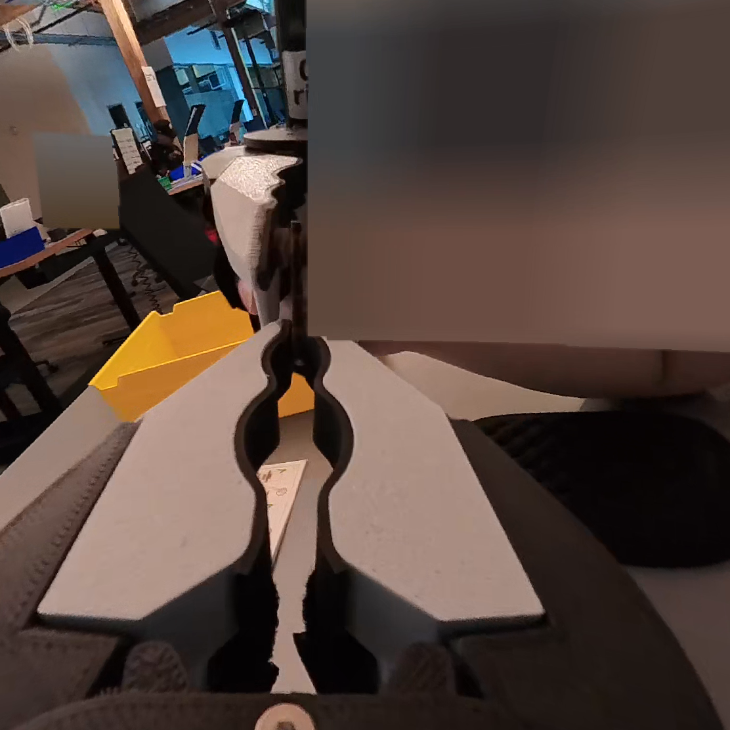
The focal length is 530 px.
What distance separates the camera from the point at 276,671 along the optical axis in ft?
1.003

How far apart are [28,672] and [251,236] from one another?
10.1cm

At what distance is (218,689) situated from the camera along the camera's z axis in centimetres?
29.7

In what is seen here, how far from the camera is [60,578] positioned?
0.211 feet

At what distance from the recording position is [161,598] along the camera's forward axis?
0.063 meters

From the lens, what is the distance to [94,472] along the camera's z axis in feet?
0.264

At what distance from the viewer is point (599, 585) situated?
0.072 meters

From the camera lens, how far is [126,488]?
3.08 inches

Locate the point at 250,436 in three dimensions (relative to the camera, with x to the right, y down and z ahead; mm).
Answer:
(-22, 13, 94)

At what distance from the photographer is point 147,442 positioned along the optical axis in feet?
0.286

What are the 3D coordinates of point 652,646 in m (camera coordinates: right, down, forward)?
(0.032, 0.033, 0.066)

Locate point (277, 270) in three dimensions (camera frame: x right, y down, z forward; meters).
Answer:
(-0.023, -0.024, 0.132)

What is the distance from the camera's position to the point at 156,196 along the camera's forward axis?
142.9 cm
